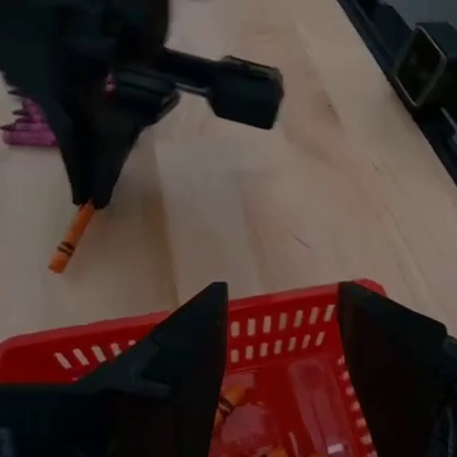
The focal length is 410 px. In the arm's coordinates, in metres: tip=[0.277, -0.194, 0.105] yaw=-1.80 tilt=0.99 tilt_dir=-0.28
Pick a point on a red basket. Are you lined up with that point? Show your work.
Red basket: pixel (298, 414)
Going straight down, the gripper lands at: (256, 408)
Error right in the picture: about 0.020 m
Error up in the picture: about -0.003 m
Picture right, in the arm's axes = (cos(yaw), sin(yaw)) = (cos(-1.80), sin(-1.80)) = (-0.227, -0.974)
Picture up, in the arm's axes = (-sin(yaw), cos(yaw)) = (0.974, -0.227)
Move = error right * picture right + error up * picture up = 0.020 * (-0.227, -0.974) + (-0.003) * (0.974, -0.227) = (-0.007, -0.019) m
Target = tip + move = (0.277, -0.194) + (-0.007, -0.019) = (0.270, -0.213) m
Length of the move = sqrt((-0.007)^2 + (-0.019)^2) = 0.02025 m
Lined up (within 0.02 m)? 0.02025 >= 0.02, so no
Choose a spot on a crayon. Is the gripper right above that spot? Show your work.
Crayon: pixel (65, 249)
Going straight down, the gripper lands at: (256, 408)
Error right in the picture: about -0.106 m
Error up in the picture: about 0.077 m
Picture right, in the arm's axes = (cos(yaw), sin(yaw)) = (cos(-1.80), sin(-1.80)) = (-0.227, -0.974)
Picture up, in the arm's axes = (-sin(yaw), cos(yaw)) = (0.974, -0.227)
Move = error right * picture right + error up * picture up = -0.106 * (-0.227, -0.974) + 0.077 * (0.974, -0.227) = (0.099, 0.086) m
Target = tip + move = (0.277, -0.194) + (0.099, 0.086) = (0.376, -0.108) m
Length of the move = sqrt(0.099^2 + 0.086^2) = 0.131 m
Lined up (within 0.02 m)? 0.131 >= 0.02, so no
